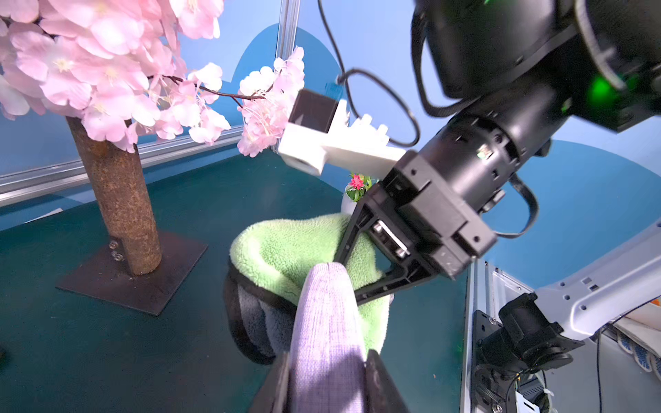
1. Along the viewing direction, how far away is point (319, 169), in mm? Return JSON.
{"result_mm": 166}
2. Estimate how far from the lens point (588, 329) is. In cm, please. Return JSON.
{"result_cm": 27.1}
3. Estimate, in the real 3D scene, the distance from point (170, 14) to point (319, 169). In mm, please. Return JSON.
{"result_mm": 145}
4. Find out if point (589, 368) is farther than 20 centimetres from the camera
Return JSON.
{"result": true}
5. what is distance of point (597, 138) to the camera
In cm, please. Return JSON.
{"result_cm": 44.5}
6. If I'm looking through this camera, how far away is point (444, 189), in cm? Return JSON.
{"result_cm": 11.9}
